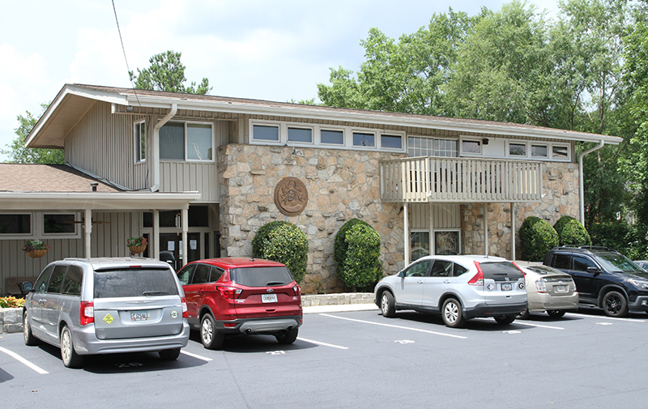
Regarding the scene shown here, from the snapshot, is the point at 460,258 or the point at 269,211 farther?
the point at 269,211

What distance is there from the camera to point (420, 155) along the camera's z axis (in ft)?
69.2

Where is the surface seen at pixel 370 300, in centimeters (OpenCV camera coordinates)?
(137, 284, 1757)

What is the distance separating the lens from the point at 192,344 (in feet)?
36.4

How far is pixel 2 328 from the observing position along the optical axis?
1207 centimetres

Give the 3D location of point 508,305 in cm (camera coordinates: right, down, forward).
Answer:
(391, 215, 1265)

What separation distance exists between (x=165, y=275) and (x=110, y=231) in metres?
10.2

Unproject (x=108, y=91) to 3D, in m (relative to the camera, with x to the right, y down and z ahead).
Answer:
(-5.75, -3.00, 15.93)

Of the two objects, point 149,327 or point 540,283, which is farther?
point 540,283

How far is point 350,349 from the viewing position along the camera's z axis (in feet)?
34.7

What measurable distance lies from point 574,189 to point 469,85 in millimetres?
15959

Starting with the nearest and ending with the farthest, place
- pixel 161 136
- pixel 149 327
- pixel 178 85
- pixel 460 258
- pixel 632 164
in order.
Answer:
pixel 149 327
pixel 460 258
pixel 161 136
pixel 632 164
pixel 178 85

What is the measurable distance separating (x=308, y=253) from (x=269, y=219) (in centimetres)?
155

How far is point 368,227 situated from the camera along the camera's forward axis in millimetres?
18512

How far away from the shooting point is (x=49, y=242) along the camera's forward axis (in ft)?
58.3

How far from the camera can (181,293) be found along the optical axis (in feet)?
29.7

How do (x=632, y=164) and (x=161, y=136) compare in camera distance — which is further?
(x=632, y=164)

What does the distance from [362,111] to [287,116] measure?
12.3 feet

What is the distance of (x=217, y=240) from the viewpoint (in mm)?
19272

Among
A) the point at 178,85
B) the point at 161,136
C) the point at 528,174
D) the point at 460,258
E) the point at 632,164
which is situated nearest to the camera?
the point at 460,258

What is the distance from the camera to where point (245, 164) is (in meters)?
17.3

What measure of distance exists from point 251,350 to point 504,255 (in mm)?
14241

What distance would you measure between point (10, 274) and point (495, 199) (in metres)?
15.3
